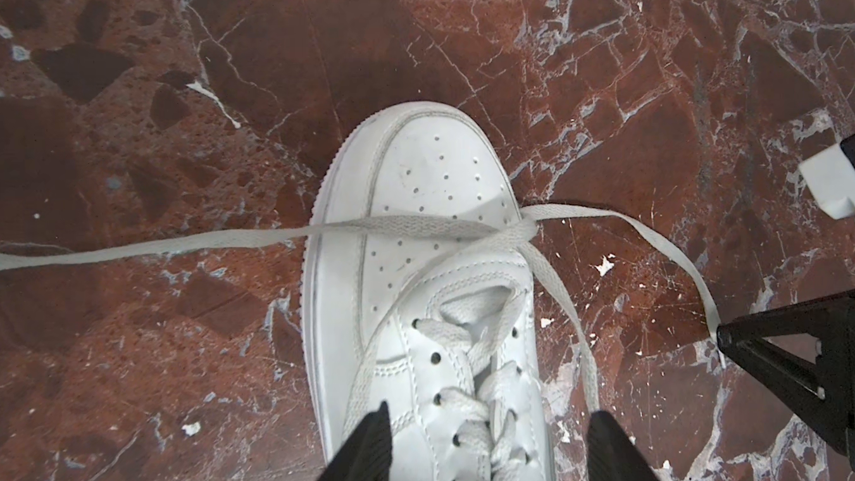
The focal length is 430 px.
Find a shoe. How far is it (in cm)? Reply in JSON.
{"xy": [416, 307], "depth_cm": 15.8}
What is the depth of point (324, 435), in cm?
17.2
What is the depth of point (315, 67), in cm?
21.3
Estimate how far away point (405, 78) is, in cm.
22.8
